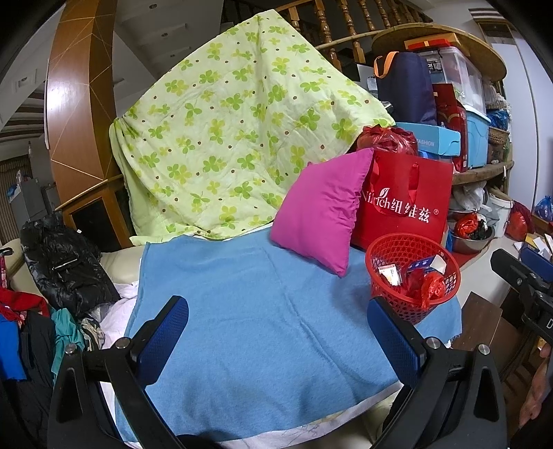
Find the distance between pixel (205, 212) and the camera.
Answer:
103.0 cm.
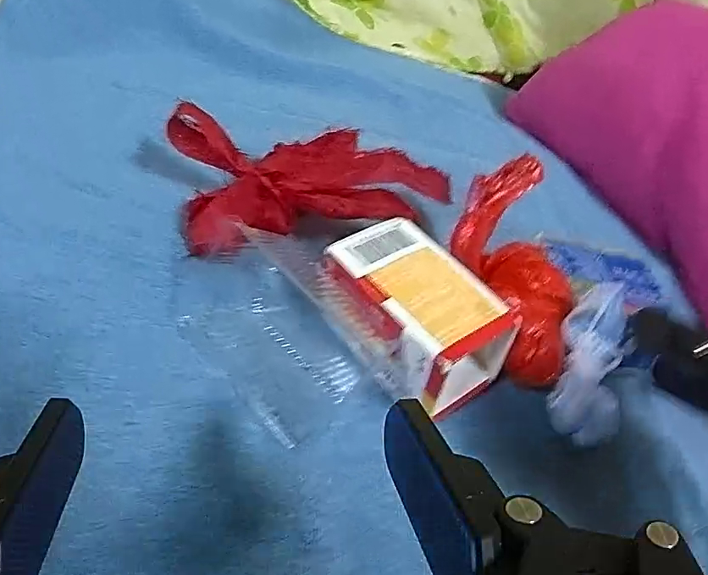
Find the distance between pixel (346, 145) and the camera.
Answer:
29.9 cm.
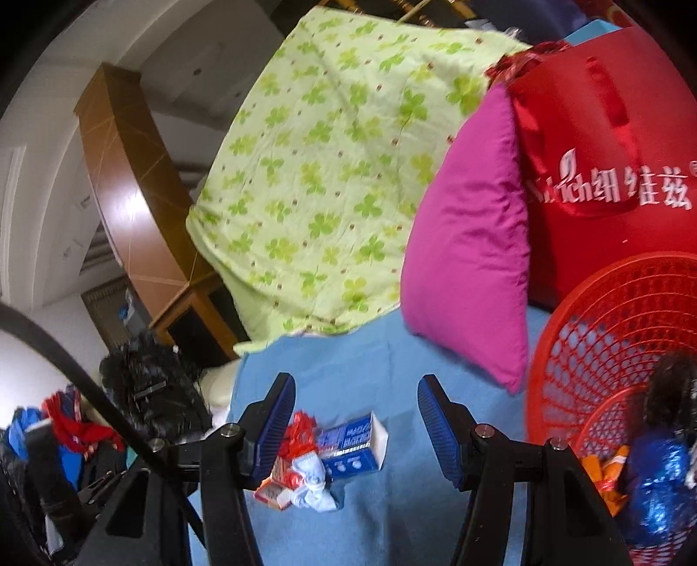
Find the distance between pixel (480, 213) and the camera.
Answer:
27.7 cm.
